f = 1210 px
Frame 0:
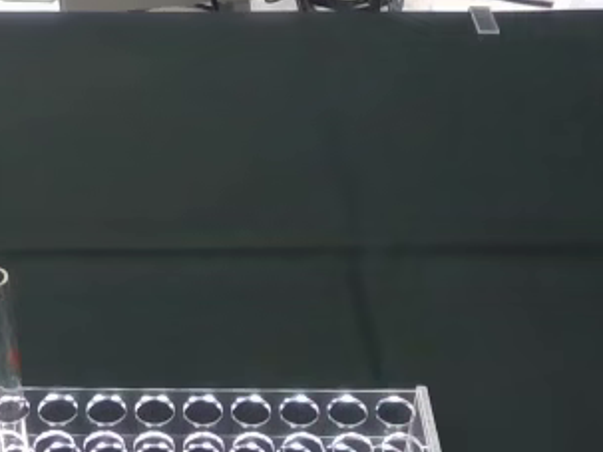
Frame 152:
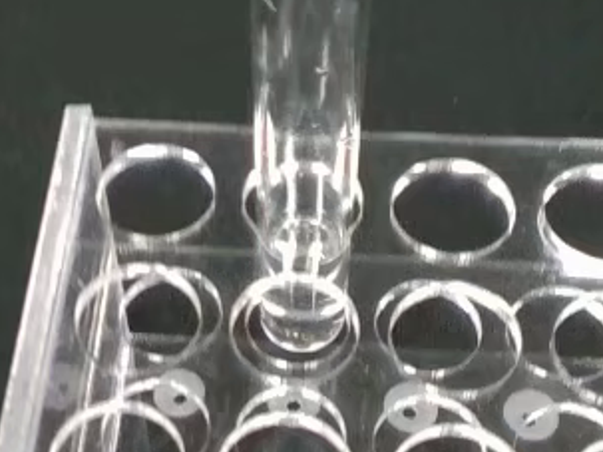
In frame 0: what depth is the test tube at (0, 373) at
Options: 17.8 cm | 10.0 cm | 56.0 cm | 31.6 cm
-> 56.0 cm
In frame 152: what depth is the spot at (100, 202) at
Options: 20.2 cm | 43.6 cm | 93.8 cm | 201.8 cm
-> 20.2 cm
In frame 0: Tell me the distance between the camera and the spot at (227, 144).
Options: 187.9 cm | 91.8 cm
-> 91.8 cm
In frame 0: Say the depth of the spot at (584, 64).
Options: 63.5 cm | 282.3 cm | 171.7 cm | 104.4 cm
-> 104.4 cm
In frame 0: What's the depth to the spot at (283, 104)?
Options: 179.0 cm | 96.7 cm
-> 96.7 cm
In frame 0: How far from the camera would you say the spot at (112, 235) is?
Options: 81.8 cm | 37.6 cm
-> 81.8 cm
